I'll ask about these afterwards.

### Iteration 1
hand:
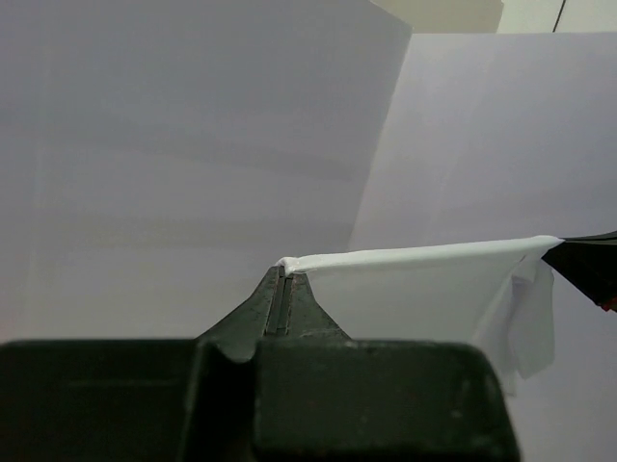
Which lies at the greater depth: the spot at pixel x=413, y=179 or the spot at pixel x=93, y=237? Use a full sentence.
Comparing the spot at pixel x=413, y=179 with the spot at pixel x=93, y=237, the object at greater depth is the spot at pixel x=413, y=179.

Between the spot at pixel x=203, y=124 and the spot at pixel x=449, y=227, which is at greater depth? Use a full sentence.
Between the spot at pixel x=203, y=124 and the spot at pixel x=449, y=227, the greater distance from the camera belongs to the spot at pixel x=449, y=227.

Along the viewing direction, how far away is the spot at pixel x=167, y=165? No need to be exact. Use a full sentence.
From the viewpoint of this photo, the spot at pixel x=167, y=165 is 0.76 m away.


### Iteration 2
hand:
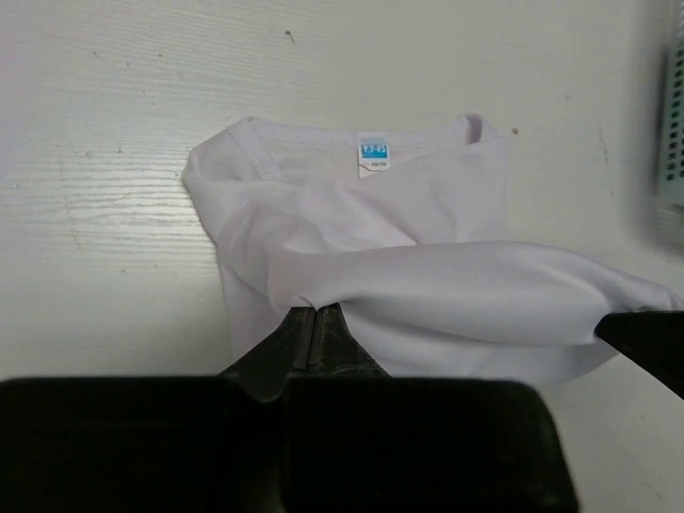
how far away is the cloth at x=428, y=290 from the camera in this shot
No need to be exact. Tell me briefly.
The depth of the cloth at x=428, y=290 is 0.18 m.

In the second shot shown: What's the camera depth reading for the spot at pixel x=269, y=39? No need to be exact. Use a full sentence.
The range from the camera to the spot at pixel x=269, y=39 is 0.29 m.

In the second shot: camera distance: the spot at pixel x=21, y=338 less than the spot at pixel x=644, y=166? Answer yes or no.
Yes.

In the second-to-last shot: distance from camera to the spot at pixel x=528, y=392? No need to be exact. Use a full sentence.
The z-distance from the camera to the spot at pixel x=528, y=392 is 0.79 m.

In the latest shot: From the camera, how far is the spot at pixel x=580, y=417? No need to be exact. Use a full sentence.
Looking through the camera, the spot at pixel x=580, y=417 is about 0.38 m away.

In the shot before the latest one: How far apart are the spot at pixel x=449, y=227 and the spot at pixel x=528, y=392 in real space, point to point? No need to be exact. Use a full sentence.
Taking depth into account, the spot at pixel x=449, y=227 and the spot at pixel x=528, y=392 are 0.40 m apart.

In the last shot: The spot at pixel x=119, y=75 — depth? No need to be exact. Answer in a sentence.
The distance from the camera to the spot at pixel x=119, y=75 comes out to 0.26 m.

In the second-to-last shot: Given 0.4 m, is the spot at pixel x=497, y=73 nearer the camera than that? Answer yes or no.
No.

